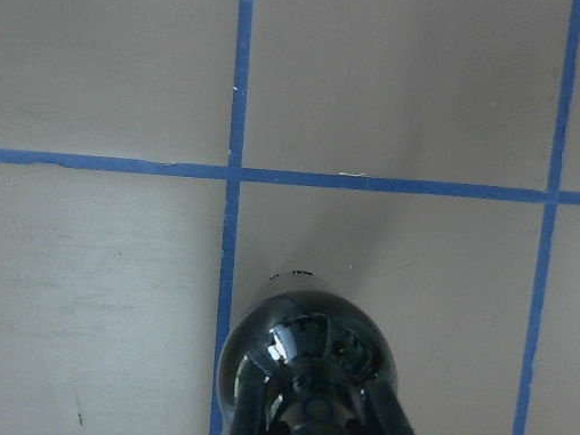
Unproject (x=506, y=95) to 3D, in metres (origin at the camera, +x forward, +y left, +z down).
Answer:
(0.397, -0.160, -0.091)

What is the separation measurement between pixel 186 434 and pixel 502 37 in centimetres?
38.2

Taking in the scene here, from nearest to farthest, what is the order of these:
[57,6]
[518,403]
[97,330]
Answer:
1. [57,6]
2. [97,330]
3. [518,403]

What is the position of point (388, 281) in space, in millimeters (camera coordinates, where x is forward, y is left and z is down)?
(405, -75, 49)

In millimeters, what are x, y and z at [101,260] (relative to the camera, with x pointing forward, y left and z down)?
(385, 139, 32)

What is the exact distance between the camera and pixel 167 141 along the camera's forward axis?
38.0 centimetres

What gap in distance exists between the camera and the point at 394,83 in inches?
15.31

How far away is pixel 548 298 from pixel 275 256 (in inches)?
8.51

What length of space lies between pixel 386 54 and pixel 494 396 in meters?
0.279

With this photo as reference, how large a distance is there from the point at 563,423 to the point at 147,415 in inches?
13.04

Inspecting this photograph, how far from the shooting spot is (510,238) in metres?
0.409

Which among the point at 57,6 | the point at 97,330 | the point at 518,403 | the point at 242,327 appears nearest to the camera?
the point at 242,327

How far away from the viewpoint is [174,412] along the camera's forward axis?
1.321 ft

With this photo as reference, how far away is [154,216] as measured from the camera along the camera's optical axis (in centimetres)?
38.5

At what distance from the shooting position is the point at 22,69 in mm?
366

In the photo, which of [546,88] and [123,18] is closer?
[123,18]

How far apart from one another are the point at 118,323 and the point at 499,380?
30.0 cm

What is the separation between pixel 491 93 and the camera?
396mm

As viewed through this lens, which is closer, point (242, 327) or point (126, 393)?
point (242, 327)

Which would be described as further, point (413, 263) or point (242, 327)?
point (413, 263)

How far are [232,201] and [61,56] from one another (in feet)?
0.516

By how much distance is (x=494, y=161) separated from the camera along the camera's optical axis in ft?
1.318

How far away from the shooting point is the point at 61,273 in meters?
0.384
